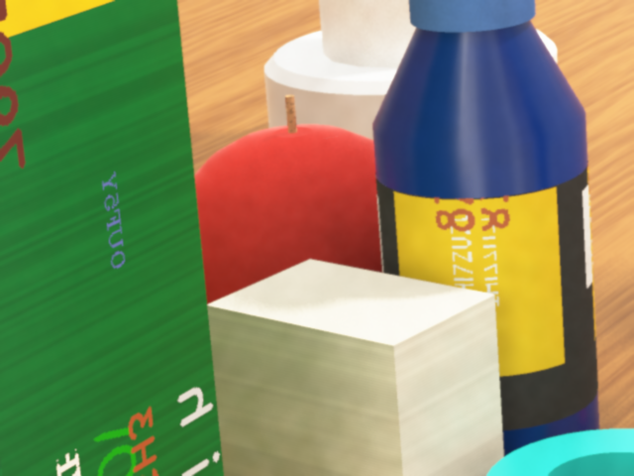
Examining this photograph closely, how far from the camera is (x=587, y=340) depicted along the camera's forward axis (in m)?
0.563

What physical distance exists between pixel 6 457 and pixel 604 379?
27.2cm

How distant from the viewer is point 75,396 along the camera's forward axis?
1.300 feet

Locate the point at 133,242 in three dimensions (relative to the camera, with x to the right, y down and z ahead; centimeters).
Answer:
(-3.2, 0.1, 40.5)

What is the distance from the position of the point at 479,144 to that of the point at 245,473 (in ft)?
0.315

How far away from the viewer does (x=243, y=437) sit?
1.789 feet

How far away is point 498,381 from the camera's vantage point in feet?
1.765

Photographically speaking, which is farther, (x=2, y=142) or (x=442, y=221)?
(x=442, y=221)

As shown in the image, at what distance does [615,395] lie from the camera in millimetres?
611

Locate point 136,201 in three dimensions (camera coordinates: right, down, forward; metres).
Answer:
(-0.032, -0.006, 0.404)

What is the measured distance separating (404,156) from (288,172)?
0.073m

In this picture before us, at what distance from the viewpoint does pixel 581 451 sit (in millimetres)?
530

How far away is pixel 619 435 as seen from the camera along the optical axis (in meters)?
0.537

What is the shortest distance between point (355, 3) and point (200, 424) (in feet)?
1.380

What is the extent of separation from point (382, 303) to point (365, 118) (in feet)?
0.953

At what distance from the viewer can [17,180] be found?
0.377 m

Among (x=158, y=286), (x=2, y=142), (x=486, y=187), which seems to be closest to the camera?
(x=2, y=142)

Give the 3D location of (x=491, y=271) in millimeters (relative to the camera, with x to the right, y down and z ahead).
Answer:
(41, 8, 543)

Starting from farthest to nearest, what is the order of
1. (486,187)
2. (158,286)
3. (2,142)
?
(486,187) → (158,286) → (2,142)

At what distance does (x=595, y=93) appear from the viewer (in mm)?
912

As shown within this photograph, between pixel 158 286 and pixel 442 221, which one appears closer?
pixel 158 286

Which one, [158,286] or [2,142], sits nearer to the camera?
[2,142]
